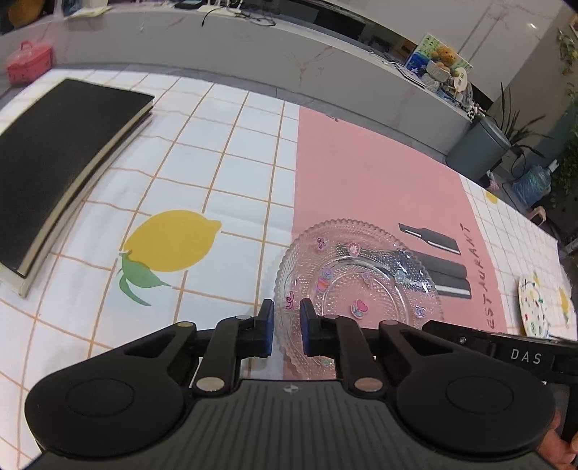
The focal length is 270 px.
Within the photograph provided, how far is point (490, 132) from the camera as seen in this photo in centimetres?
105.2

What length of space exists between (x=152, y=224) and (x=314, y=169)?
15.9cm

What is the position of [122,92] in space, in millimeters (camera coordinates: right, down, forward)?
(-167, -148, 200)

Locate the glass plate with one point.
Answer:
[361,286]

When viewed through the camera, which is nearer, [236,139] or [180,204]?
[180,204]

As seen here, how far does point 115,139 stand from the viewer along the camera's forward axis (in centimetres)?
17.7

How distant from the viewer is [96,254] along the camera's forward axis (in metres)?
0.145

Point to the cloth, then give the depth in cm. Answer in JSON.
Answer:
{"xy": [224, 159], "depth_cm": 22.5}

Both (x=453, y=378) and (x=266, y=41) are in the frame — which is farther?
(x=266, y=41)

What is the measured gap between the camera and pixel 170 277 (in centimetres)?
15.8

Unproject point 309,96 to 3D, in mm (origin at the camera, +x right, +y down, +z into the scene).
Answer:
(97, -706, 1184)

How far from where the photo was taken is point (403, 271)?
20.7cm

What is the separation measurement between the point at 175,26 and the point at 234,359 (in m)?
1.331

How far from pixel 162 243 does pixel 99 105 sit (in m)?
0.159

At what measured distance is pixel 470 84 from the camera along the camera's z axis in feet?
3.862

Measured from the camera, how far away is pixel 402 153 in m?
0.345

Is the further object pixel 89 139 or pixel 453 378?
pixel 89 139

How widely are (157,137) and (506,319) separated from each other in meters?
0.446

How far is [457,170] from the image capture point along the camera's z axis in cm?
131.5
